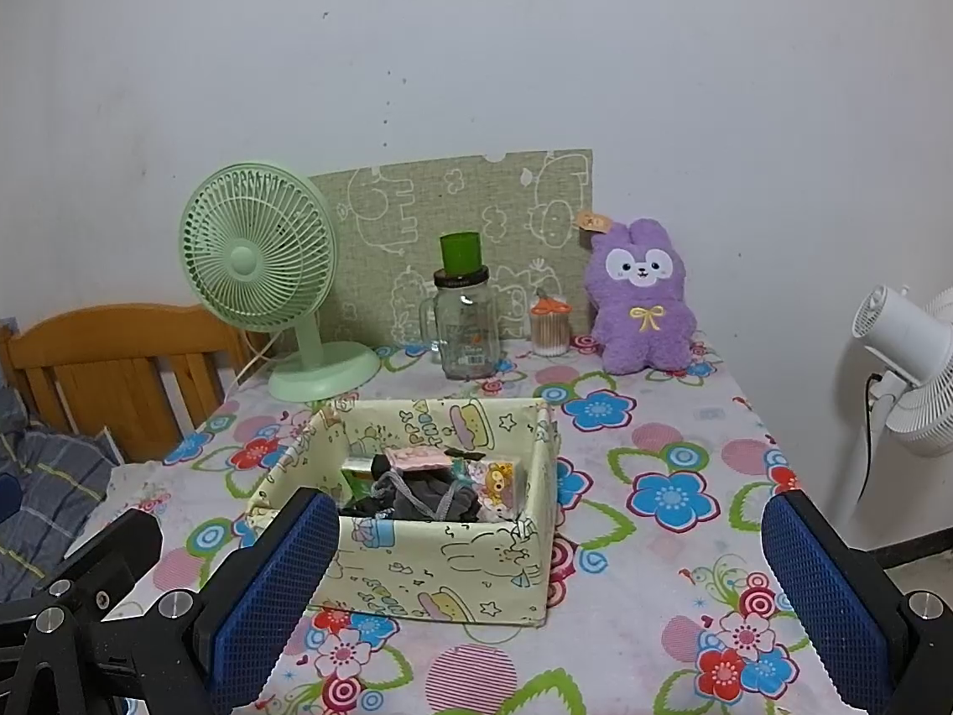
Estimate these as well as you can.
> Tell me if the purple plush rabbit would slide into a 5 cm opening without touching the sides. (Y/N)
N
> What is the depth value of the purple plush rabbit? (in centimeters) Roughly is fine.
67 cm
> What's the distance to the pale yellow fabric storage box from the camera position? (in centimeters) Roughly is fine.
29 cm
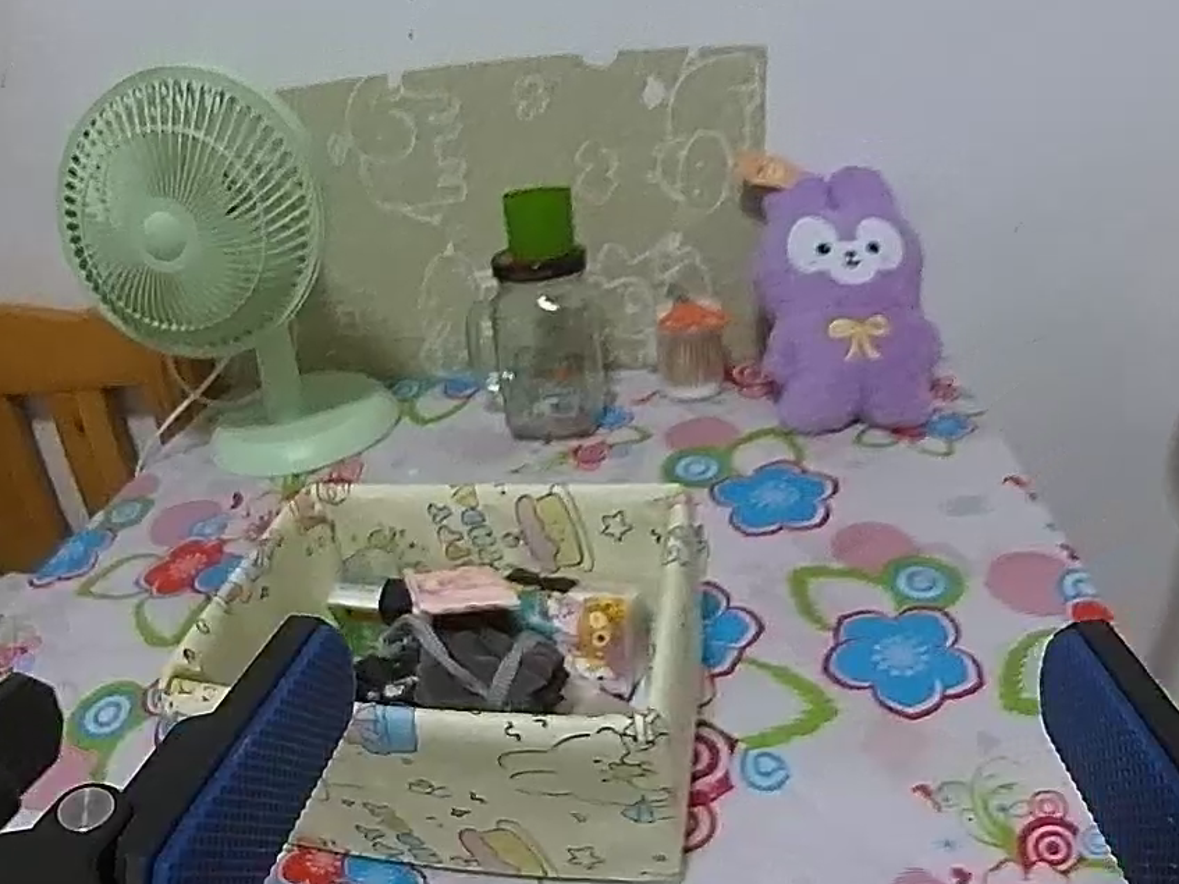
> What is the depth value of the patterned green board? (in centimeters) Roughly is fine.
71 cm
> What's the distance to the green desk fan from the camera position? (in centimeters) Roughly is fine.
49 cm
